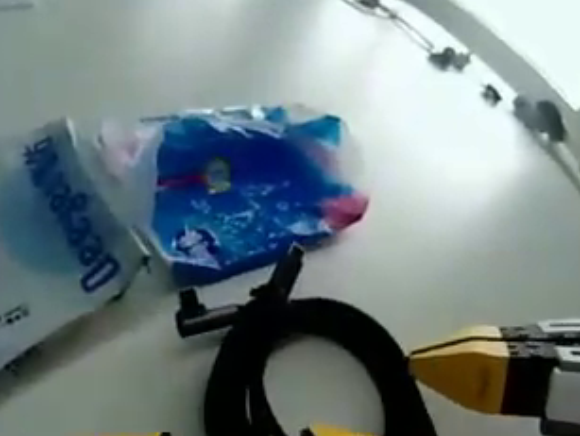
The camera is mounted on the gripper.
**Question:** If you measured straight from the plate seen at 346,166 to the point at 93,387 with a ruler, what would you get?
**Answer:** no plate visible

**Question:** Point to a blue patterned packet.
**Answer:** 233,185

